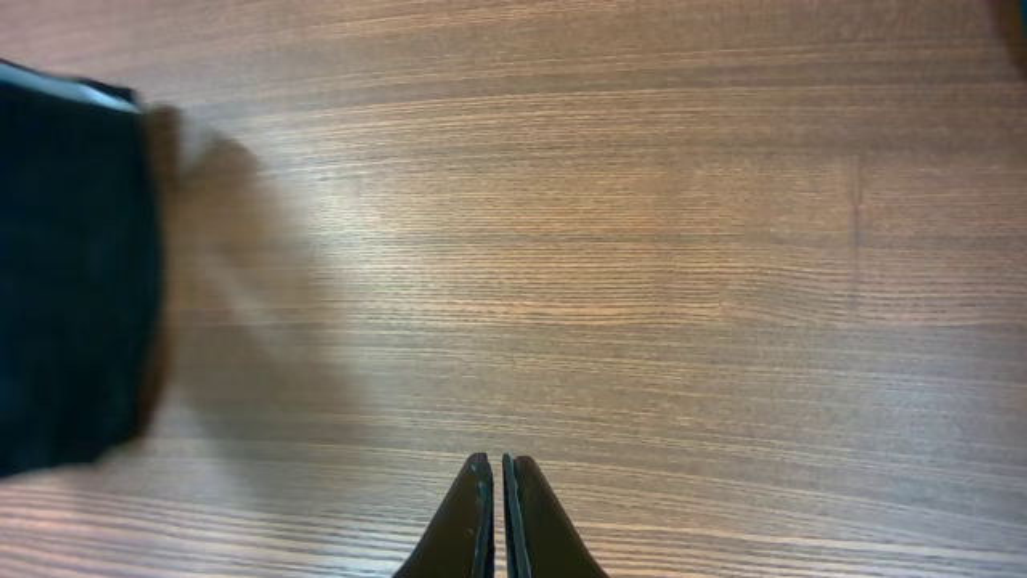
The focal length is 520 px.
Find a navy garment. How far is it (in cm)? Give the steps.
Position in the image: (81, 240)
Edges: (81, 81), (81, 461)
Span in the image = 461 - 81 = 380 px
True span ≈ 27.2 cm
Distance = focal length * true span / span in the image = 520 * 27.2 / 380 = 37.2 cm
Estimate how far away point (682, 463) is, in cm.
30.4
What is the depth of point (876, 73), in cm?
31.2
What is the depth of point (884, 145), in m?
0.307
